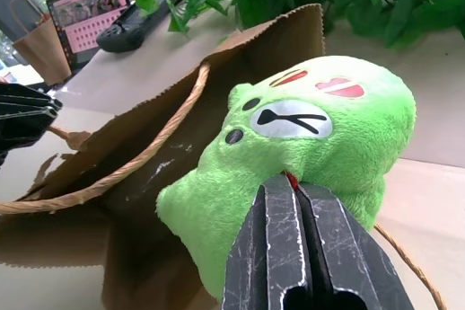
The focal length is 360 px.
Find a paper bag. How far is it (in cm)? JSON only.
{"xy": [39, 46], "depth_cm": 93.1}
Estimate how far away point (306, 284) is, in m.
0.059
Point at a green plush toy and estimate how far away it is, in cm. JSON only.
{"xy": [329, 121], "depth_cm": 11.4}
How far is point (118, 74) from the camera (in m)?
0.645
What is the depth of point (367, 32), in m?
0.385
